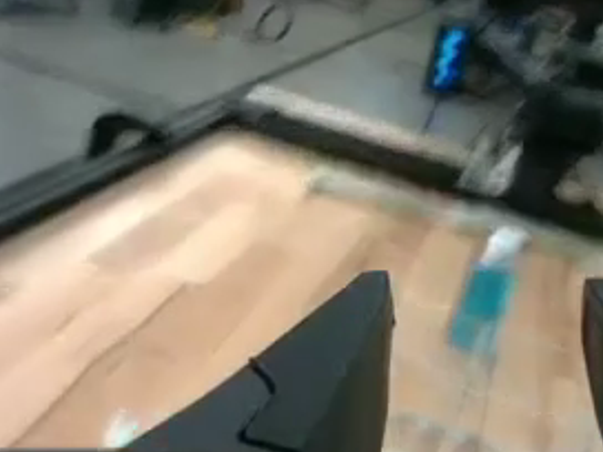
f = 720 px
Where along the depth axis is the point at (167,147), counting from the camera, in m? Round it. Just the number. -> 0.60
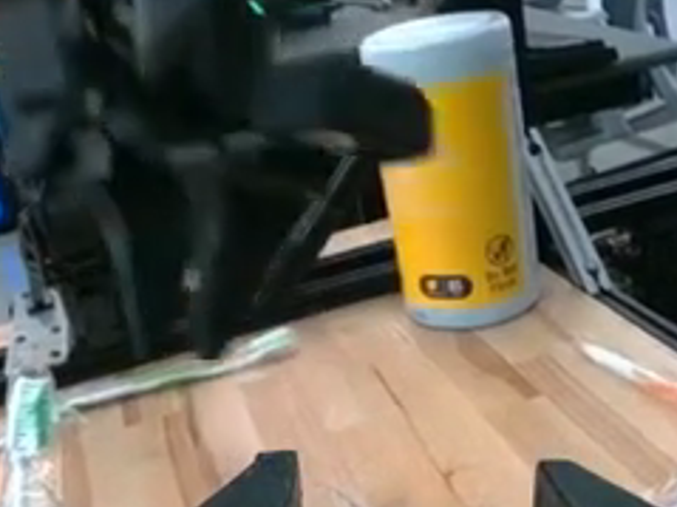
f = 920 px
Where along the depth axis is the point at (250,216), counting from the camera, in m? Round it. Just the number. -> 0.34
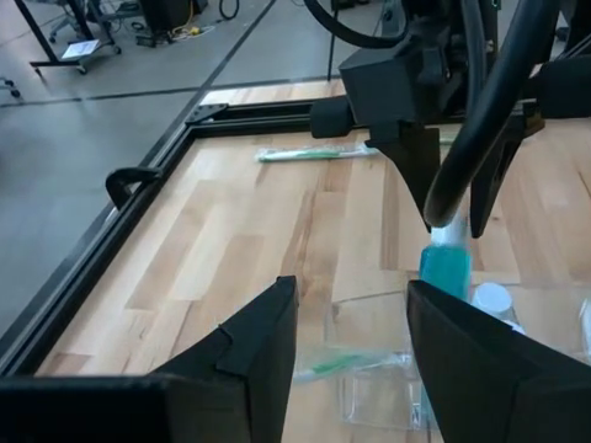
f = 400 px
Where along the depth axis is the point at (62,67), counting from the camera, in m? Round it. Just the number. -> 4.08
